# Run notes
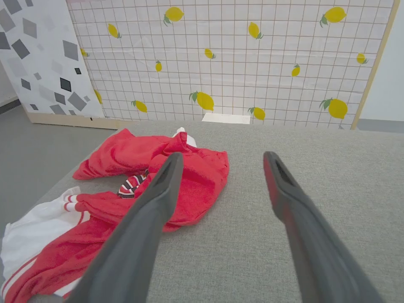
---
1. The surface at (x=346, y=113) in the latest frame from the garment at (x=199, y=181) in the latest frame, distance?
about 88.9 cm
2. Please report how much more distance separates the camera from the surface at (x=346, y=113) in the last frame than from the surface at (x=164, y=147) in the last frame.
about 56.6 cm
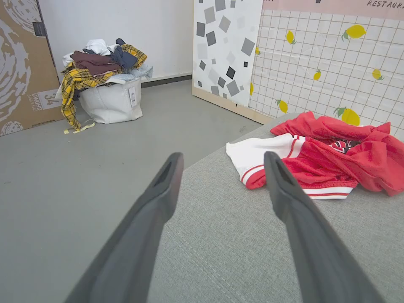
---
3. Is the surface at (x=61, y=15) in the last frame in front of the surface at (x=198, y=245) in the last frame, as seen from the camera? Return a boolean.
false
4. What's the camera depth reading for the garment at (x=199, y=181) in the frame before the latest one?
about 24.8 cm
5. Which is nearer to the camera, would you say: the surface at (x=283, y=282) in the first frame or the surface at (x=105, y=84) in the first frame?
the surface at (x=283, y=282) in the first frame
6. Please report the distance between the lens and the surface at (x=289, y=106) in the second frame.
about 108.2 cm
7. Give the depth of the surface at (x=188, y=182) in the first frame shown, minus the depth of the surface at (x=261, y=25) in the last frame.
-77.0 cm
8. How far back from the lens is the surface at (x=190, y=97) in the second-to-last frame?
about 96.3 cm
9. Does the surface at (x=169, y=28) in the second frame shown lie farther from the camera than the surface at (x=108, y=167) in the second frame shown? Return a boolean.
true
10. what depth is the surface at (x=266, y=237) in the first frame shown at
about 22.5 cm
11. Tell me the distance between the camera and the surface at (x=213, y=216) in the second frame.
about 27.1 cm
